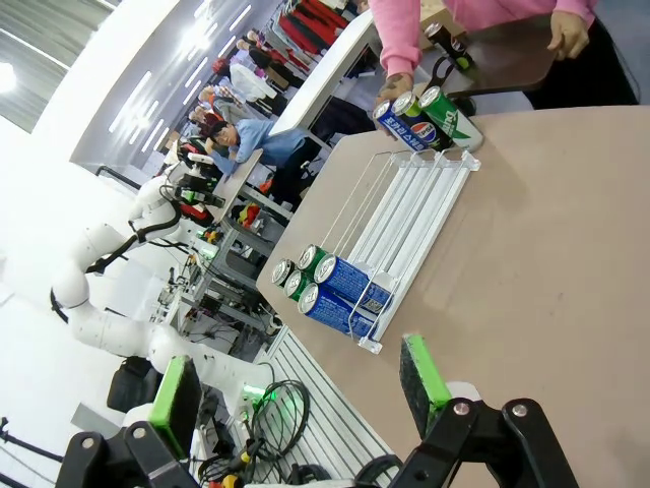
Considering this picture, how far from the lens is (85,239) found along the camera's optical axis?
0.88 m

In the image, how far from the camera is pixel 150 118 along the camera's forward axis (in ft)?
15.05

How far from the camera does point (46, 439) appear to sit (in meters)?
2.61

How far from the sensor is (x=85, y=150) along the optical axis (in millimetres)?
3834

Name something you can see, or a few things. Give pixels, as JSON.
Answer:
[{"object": "dark tray", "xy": [507, 61]}, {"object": "dark can", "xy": [445, 38]}]

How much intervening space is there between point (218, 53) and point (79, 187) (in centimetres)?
277.8

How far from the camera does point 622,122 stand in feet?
1.25

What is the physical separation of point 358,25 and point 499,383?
8.244ft

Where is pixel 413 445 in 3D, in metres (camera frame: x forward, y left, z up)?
(0.445, -0.121, -0.263)

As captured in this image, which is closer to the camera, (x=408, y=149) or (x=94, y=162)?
(x=408, y=149)

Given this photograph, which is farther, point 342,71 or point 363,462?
point 342,71

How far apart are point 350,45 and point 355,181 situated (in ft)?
4.99

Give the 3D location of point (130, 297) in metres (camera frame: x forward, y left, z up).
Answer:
(2.578, 1.513, -0.349)

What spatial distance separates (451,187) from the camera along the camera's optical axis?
63.2cm

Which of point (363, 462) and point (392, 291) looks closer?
point (392, 291)

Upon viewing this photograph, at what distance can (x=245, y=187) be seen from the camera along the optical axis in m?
2.69

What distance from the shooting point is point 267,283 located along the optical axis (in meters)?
1.14

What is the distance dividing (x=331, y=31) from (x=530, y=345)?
158.96 inches
